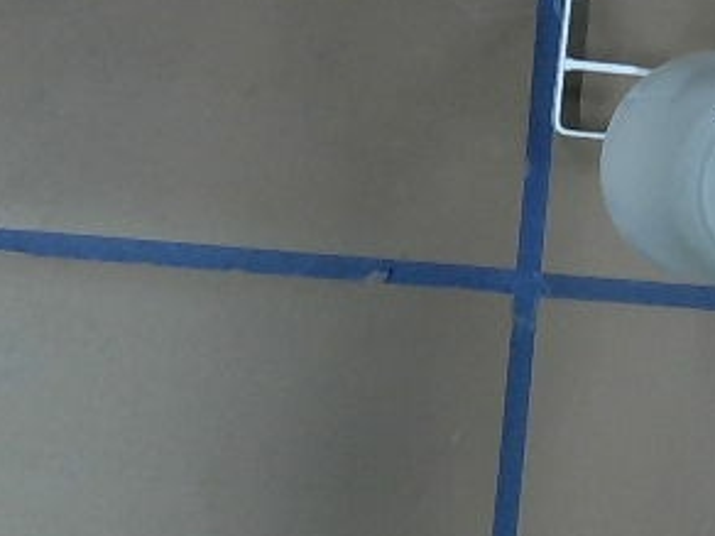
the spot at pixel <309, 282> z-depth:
46cm
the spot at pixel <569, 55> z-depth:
44cm
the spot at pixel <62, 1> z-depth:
45cm
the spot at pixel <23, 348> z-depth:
47cm
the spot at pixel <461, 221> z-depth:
45cm
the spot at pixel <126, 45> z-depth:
45cm
